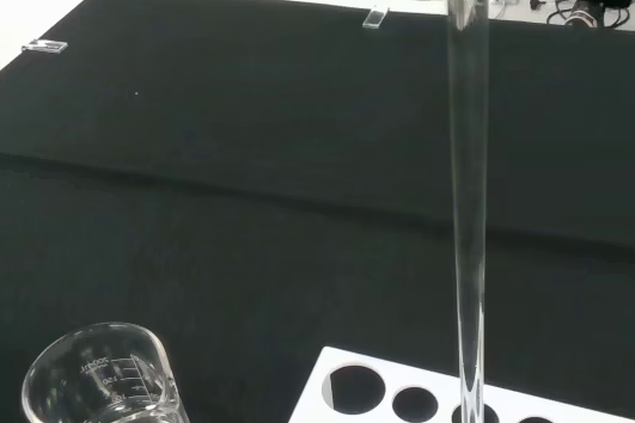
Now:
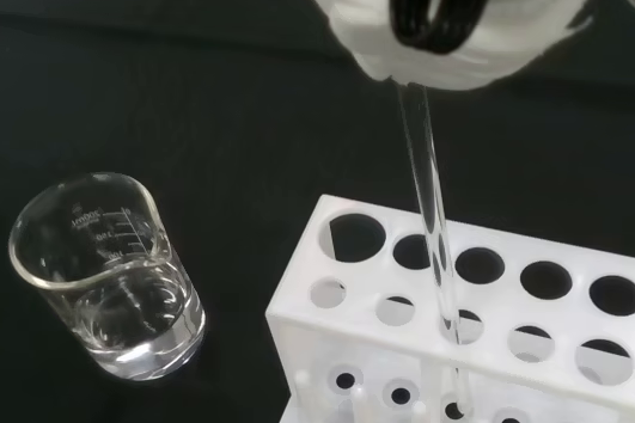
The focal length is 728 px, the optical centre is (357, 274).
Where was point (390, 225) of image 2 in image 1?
[390, 378]
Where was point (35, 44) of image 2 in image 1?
[46, 186]
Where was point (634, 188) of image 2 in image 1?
[613, 339]
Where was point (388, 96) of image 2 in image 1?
[380, 244]
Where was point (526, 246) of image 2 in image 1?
[519, 402]
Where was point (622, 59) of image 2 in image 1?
[596, 217]
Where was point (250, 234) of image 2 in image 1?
[248, 375]
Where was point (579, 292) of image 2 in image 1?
out of view
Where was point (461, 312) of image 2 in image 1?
out of view
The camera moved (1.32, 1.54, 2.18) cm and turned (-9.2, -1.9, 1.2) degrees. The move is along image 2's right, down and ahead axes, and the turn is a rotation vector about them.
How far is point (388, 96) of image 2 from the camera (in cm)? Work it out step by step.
Same point in image 1: (380, 244)
Lens distortion: small
Without the rotation = (380, 244) rotated by (9.2, 1.9, -1.2) degrees = (403, 124)
Shift in y = 124 - 96 = 28 px
Pixels from centre = 124 - 274 = -150 px
Depth = (focal length × move down - pixels from centre × move ahead) / shift = (728 × 1.54 - (-150) × 2.18) / 28 = (1121.12 - (-327)) / 28 = 1448.12 / 28 = 51.7 cm
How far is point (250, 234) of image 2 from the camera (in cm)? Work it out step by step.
Same point in image 1: (248, 375)
Lens distortion: small
Without the rotation = (248, 375) rotated by (9.2, 1.9, -1.2) degrees = (274, 259)
Shift in y = 259 - 234 = 25 px
Pixels from centre = 259 - 274 = -15 px
Depth = (focal length × move down - pixels from centre × move ahead) / shift = (728 × 1.54 - (-15) × 2.18) / 25 = (1121.12 - (-32.7)) / 25 = 1153.82 / 25 = 46.2 cm
